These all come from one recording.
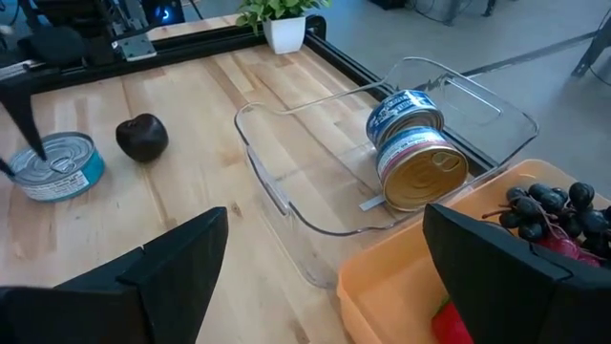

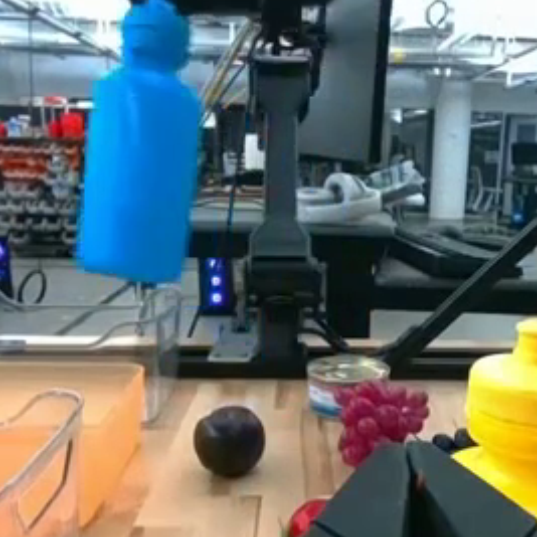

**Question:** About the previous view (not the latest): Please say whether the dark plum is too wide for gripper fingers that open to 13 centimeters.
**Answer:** no

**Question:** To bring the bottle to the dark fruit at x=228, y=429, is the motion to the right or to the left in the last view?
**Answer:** right

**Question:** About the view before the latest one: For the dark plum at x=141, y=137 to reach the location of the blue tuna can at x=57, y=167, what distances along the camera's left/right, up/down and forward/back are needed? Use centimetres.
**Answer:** left: 7.9 centimeters, then down: 3.6 centimeters, then back: 2.5 centimeters

